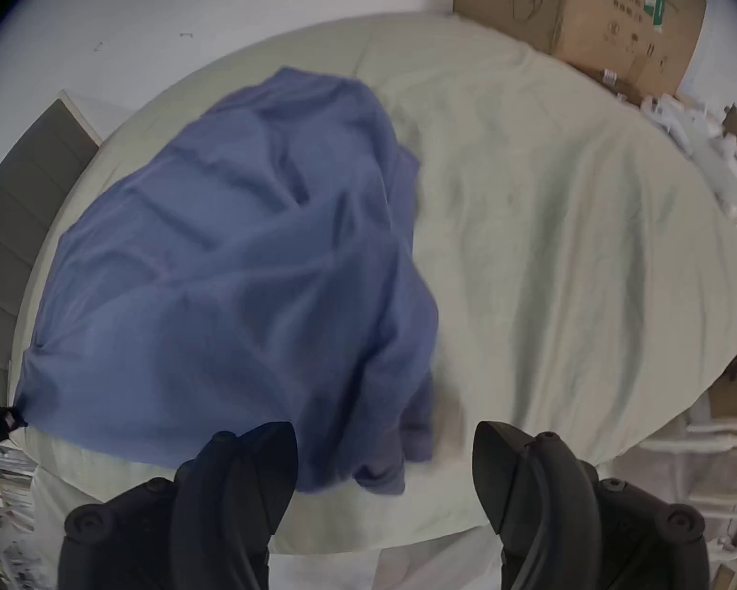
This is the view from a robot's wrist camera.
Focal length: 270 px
the depth at the point at (541, 272)? Report lengths in cm. Format: JSON

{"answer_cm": 13.8}

the depth at the point at (463, 405)? Report lengths in cm. Format: JSON

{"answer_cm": 11.8}

the depth at the point at (527, 153)? Report lengths in cm. Format: JSON

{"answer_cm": 18.2}

